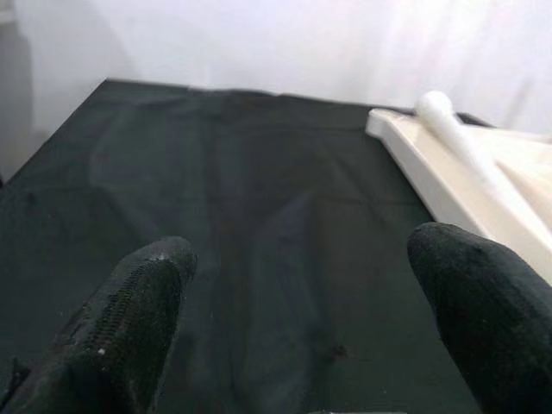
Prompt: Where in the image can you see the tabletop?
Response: x=362, y=194

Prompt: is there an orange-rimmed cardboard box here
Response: Nope.

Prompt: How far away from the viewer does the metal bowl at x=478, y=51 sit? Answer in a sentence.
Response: I'd need a view that shows the metal bowl, and this one doesn't.

